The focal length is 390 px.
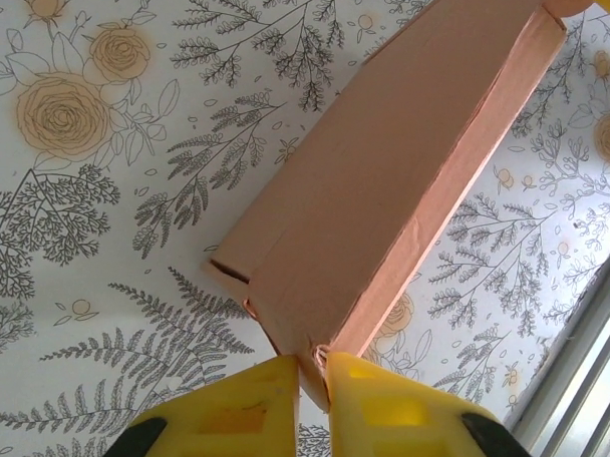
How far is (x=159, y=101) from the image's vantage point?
19.8 cm

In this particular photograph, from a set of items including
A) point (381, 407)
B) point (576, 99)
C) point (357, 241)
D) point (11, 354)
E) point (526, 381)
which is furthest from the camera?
point (576, 99)

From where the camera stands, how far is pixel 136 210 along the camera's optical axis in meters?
0.192

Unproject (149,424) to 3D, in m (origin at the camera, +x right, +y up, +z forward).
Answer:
(-0.025, -0.032, 0.063)

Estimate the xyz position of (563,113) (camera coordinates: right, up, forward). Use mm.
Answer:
(184, 82, 276)

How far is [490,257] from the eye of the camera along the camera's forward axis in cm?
25.2

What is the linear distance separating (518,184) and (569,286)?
82 millimetres

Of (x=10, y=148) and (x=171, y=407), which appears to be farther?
(x=10, y=148)

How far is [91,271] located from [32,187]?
0.153 feet

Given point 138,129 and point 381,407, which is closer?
point 381,407

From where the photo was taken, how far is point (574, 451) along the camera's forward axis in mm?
264

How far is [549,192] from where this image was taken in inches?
10.58

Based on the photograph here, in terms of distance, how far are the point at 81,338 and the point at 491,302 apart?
0.772 feet

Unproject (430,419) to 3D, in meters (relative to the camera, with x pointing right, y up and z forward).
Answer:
(0.022, -0.034, 0.069)

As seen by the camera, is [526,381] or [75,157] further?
[526,381]

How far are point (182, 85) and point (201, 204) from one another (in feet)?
0.205

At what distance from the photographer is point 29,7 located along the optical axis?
0.183 metres

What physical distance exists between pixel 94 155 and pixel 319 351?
0.154m

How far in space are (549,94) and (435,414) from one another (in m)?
0.283

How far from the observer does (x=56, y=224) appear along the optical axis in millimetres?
182

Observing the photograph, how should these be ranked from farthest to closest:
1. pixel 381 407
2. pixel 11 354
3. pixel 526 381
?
pixel 526 381
pixel 11 354
pixel 381 407

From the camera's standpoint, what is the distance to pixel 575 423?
0.871 ft

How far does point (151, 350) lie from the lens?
0.191m
